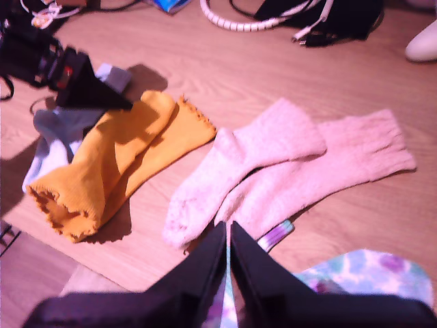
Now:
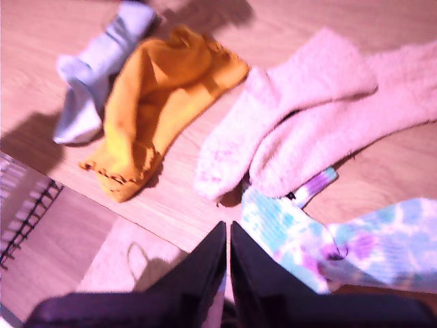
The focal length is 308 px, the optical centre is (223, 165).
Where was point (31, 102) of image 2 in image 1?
[1, 150]
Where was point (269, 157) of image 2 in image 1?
[233, 210]
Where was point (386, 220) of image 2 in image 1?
[336, 269]
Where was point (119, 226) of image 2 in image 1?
[77, 276]
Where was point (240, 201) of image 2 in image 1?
hidden
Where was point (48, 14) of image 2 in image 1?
hidden
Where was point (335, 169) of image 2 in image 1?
[291, 222]
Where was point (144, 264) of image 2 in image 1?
hidden
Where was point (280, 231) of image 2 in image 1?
hidden
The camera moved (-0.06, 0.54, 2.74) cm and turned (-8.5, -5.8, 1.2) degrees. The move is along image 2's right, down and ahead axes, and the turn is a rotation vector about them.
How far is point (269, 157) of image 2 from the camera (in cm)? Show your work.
In image 1: (233, 210)
Lens distortion: small
Without the rotation = (233, 210) rotated by (8.5, 5.8, -1.2) degrees = (265, 164)
Shift in y = 164 − 157 = 7 px, too small to triangulate
Depth ≈ 28.0 cm
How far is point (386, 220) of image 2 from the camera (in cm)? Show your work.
In image 1: (336, 269)
Lens distortion: small
Without the rotation = (336, 269) rotated by (8.5, 5.8, -1.2) degrees = (369, 221)
Shift in x = 369 − 386 = -17 px
Pixels from centre = 369 − 223 = 146 px
Depth = (focal length × move right − pixels from centre × move ahead) ÷ shift = (308 × (-0.06) − 146 × 2.74) ÷ (-17) = (-18.48 − 400.04) ÷ (-17) = -418.52 ÷ (-17) = 24.6 cm
